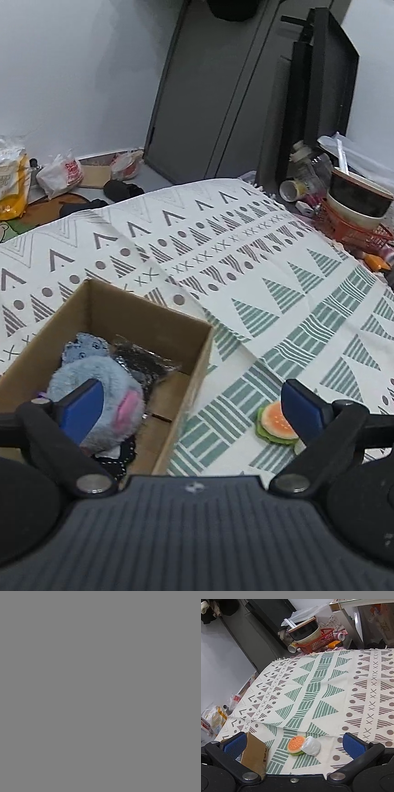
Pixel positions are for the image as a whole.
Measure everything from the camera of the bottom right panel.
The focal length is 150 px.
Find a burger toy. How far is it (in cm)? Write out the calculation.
Location: (297, 745)
Edges: (295, 755), (297, 735)
Span in the image = sqrt((297 - 295)**2 + (755 - 735)**2) = 20 px
True span ~ 5.4 cm
Distance = focal length * true span / span in the image = 150 * 5.4 / 20 = 40.5 cm
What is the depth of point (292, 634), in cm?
70.8
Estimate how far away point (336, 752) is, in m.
0.335
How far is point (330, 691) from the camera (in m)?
0.488
